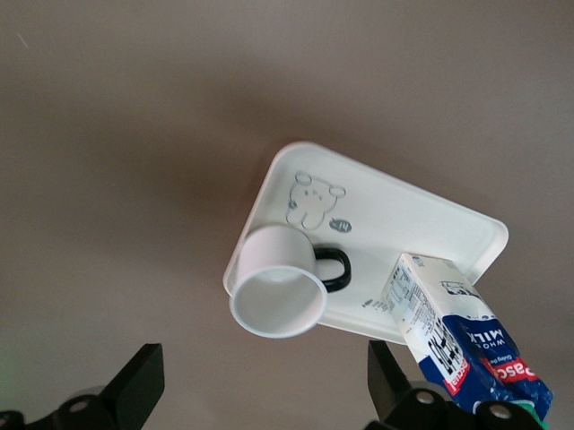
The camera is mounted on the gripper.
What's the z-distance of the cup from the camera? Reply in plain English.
I'd estimate 430 millimetres.
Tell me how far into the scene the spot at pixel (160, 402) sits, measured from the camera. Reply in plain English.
Roughly 538 millimetres.
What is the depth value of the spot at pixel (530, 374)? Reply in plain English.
Maybe 286 millimetres.
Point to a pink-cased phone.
I'd need a view that shows the pink-cased phone, and this one doesn't.
